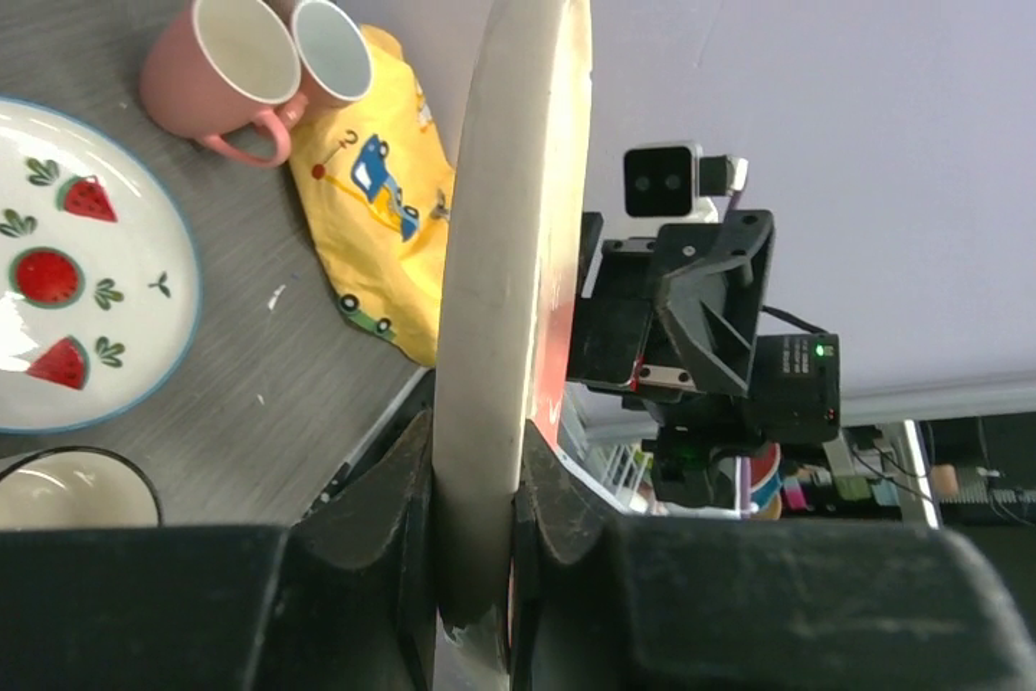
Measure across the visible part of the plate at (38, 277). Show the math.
Real size ≈ 20.7 cm
Opposite edges: (35, 105), (35, 432)
Size in pixels = 432 - 105 = 327 px
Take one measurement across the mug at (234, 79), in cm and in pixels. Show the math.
Real size ≈ 10.9 cm
Opposite edges: (143, 68), (297, 88)
Size in pixels = √((297 - 143)² + (88 - 68)²) = 155 px
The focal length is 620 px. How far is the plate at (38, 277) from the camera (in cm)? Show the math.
Distance from the camera = focal length × real size / size in pixels = 620 × 20.7 / 327 = 39.2 cm
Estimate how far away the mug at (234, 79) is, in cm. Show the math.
Distance from the camera = focal length × real size / size in pixels = 620 × 10.9 / 155 = 43.6 cm
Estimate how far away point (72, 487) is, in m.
0.328
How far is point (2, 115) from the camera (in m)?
0.380
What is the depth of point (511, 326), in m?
0.100
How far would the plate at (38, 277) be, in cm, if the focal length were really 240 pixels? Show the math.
Distance from the camera = focal length × real size / size in pixels = 240 × 20.7 / 327 = 15.2 cm
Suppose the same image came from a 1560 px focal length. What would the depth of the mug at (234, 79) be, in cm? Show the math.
Distance from the camera = focal length × real size / size in pixels = 1560 × 10.9 / 155 = 109.7 cm
